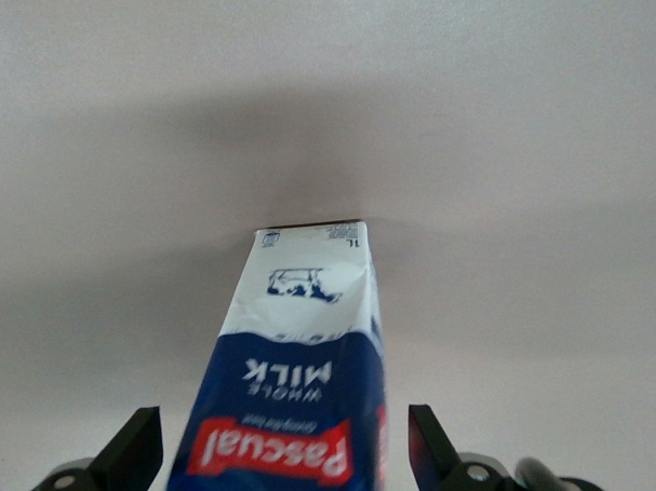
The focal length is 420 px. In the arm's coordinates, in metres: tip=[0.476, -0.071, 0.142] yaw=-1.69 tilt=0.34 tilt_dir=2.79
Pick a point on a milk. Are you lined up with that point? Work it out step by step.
Milk: at (300, 368)
Going straight down, the gripper lands at: (312, 255)
Offset right in the picture ~ 0.005 m (measured in the arm's xy plane; from this camera angle, the point appears left of the landing spot)
Offset up in the picture ~ 0.014 m (measured in the arm's xy plane; from this camera angle, the point appears below the landing spot)
Picture right, in the arm's axes = (cos(yaw), sin(yaw)) = (cos(-1.69), sin(-1.69)) = (-0.119, -0.993)
Picture up, in the arm's axes = (-sin(yaw), cos(yaw)) = (0.993, -0.119)
Move = offset right * picture right + offset up * picture up = 0.005 * (-0.119, -0.993) + 0.014 * (0.993, -0.119) = (0.013, -0.007) m
Target = tip + move = (0.476, -0.071) + (0.013, -0.007) = (0.489, -0.078) m
Length of the move = sqrt(0.013**2 + (-0.007)**2) = 0.015 m
Lined up (within 0.02 m)? 0.015 < 0.02, so yes
